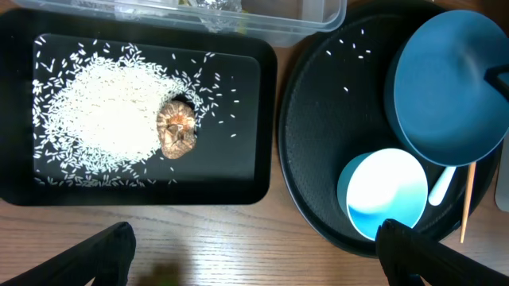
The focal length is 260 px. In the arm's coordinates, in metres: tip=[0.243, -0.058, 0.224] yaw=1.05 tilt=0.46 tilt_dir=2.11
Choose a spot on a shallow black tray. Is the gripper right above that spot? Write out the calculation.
Shallow black tray: pixel (221, 174)
Going straight down, the gripper lands at: (211, 159)
Gap right in the image ≈ 0.012 m
Gap up in the image ≈ -0.019 m
Image right, in the arm's axes = (cos(yaw), sin(yaw)) = (cos(1.05), sin(1.05)) = (0.498, 0.867)
Image up, in the arm's axes = (-sin(yaw), cos(yaw)) = (-0.867, 0.498)
Move = gap right × image right + gap up × image up = 0.012 × (0.498, 0.867) + (-0.019) × (-0.867, 0.498) = (0.022, 0.001) m
New position = tip + move = (0.243, -0.058) + (0.022, 0.001) = (0.265, -0.057) m
Length of the move = √(0.022² + 0.001²) = 0.022 m
Lined up (within 0.02 m)? 0.022 ≥ 0.02, so no
